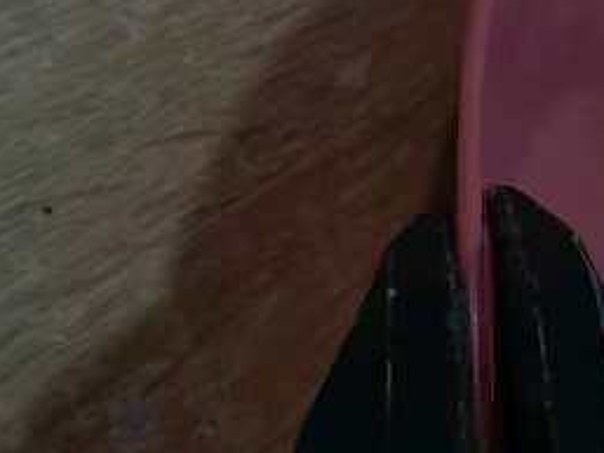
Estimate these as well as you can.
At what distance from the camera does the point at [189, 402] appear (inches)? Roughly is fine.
4 in
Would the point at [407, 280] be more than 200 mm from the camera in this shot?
no
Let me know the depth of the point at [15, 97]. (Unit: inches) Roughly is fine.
4 in
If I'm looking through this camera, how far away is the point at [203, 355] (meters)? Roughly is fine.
0.12 m
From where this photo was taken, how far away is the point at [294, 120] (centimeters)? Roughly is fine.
13 cm
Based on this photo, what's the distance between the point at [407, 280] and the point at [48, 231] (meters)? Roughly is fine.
0.04 m
